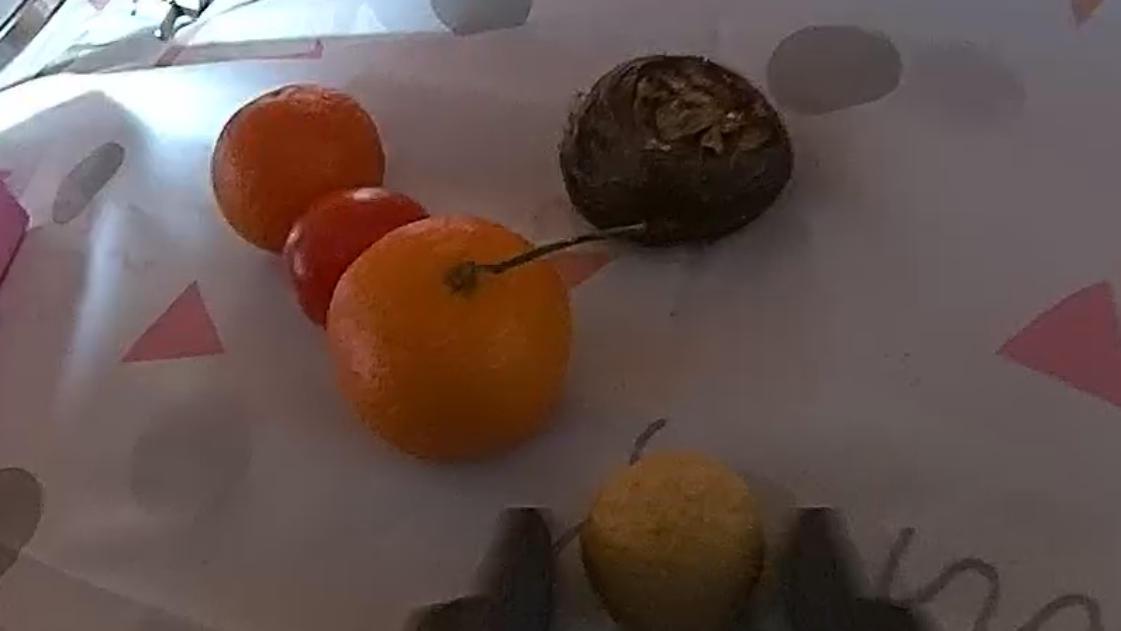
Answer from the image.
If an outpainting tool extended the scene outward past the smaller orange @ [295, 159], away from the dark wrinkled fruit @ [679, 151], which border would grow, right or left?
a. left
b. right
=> a. left
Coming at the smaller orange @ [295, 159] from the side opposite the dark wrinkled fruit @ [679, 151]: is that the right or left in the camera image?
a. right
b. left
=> b. left
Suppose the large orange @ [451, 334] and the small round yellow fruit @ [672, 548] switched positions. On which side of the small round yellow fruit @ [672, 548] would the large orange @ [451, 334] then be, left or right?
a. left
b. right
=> b. right
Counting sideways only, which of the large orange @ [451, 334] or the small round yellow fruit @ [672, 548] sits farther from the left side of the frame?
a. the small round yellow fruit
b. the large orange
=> a. the small round yellow fruit
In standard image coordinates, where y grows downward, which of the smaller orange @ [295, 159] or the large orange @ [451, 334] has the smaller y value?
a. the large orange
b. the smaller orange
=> b. the smaller orange
